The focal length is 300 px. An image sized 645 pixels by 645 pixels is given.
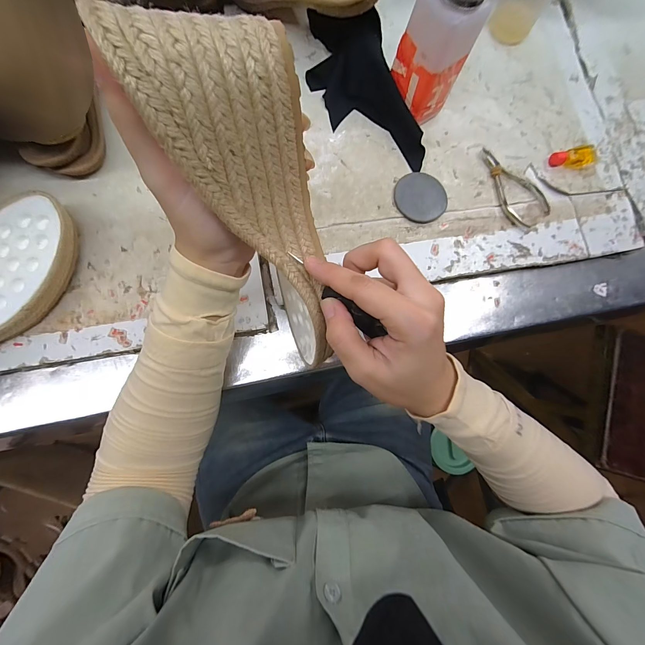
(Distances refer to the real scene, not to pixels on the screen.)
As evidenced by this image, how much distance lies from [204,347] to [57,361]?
159mm

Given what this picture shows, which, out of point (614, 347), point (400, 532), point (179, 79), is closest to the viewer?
point (179, 79)

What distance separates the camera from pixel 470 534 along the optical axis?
0.781 feet

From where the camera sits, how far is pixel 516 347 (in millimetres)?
1256

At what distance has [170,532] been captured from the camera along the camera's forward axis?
21.9 cm

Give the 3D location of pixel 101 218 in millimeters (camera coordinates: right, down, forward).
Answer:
(-216, -102, 290)

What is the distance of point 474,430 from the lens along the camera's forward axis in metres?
0.212

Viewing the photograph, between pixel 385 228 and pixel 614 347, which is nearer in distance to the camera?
pixel 385 228

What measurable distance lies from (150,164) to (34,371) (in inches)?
10.14

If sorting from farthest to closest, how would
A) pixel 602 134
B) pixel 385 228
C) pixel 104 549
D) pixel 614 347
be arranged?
pixel 614 347, pixel 602 134, pixel 385 228, pixel 104 549

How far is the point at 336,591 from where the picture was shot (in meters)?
0.206

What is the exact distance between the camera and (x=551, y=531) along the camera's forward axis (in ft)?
0.752

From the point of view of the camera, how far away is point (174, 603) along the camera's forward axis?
181mm

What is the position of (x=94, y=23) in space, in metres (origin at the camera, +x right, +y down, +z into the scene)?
(-0.076, -0.100, 0.099)

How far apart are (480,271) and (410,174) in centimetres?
13.2

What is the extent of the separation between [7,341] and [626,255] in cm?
66.0

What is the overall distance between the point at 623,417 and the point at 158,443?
83.6cm

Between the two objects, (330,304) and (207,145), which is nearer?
(207,145)

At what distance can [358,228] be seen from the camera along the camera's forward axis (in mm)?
315

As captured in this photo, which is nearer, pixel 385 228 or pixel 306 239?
pixel 306 239

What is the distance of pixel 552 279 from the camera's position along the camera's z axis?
347mm

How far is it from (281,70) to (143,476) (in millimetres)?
272

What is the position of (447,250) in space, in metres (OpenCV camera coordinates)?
(0.135, -0.078, 0.321)
